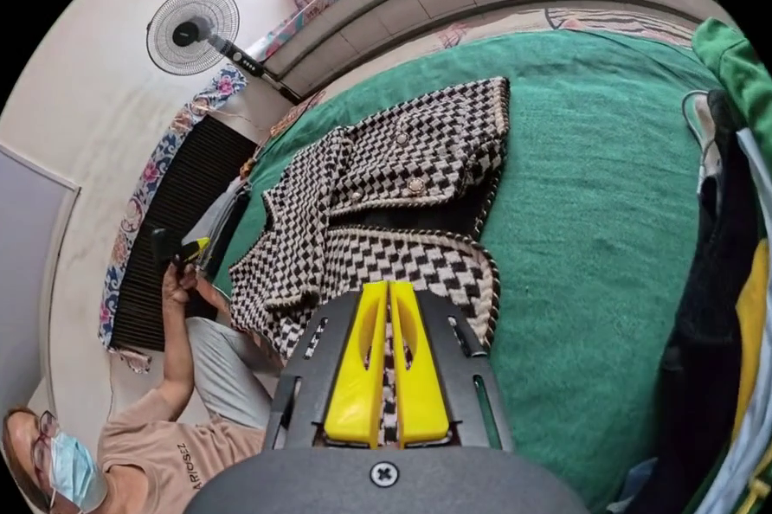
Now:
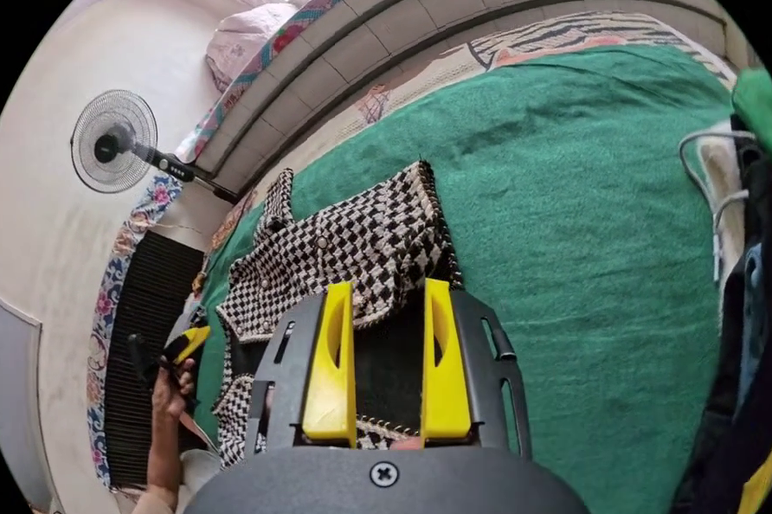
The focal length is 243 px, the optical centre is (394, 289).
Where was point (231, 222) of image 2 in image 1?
[292, 118]
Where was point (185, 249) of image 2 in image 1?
[239, 137]
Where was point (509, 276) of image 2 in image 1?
[531, 147]
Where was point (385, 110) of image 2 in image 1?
[462, 40]
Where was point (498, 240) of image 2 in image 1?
[529, 126]
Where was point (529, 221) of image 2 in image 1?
[555, 120]
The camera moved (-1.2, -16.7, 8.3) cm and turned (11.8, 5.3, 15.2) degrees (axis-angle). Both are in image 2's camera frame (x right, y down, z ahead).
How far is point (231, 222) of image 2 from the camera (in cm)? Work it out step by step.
Match in image 1: (292, 118)
Lens distortion: too large to triangulate
Estimated depth: about 103.0 cm
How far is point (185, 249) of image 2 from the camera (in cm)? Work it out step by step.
Match in image 1: (239, 137)
Lens distortion: too large to triangulate
Estimated depth: about 120.0 cm
